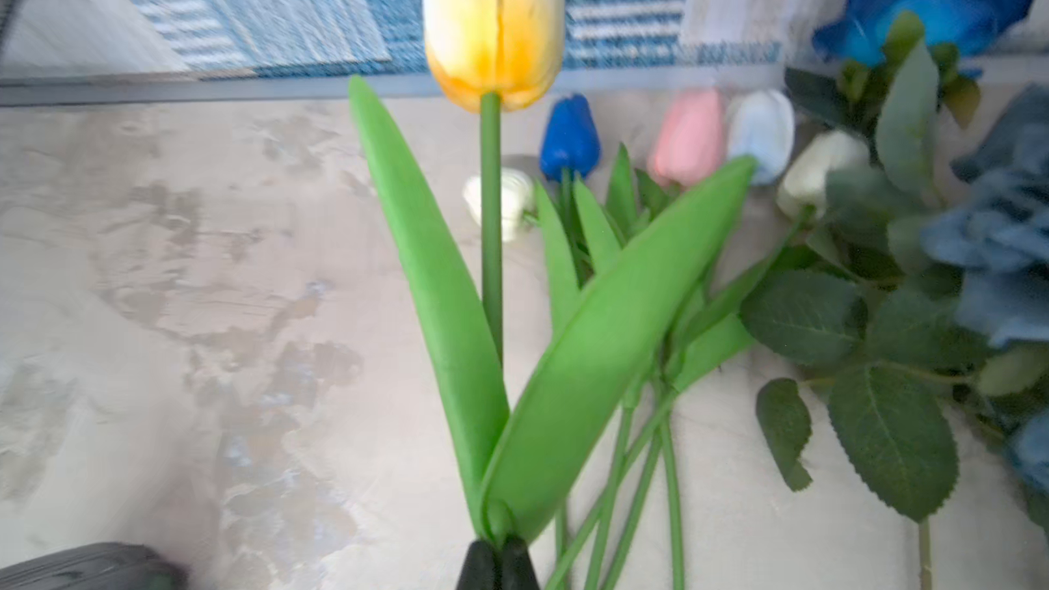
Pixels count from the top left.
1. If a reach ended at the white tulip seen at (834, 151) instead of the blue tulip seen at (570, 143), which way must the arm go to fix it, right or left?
Left
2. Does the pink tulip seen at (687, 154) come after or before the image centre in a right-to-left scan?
Before
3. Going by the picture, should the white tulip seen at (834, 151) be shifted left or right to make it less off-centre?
Left
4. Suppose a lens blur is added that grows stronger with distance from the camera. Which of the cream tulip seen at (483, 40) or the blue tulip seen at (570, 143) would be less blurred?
The cream tulip
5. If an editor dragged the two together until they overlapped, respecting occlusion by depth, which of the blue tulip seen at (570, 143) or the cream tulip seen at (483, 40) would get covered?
The blue tulip
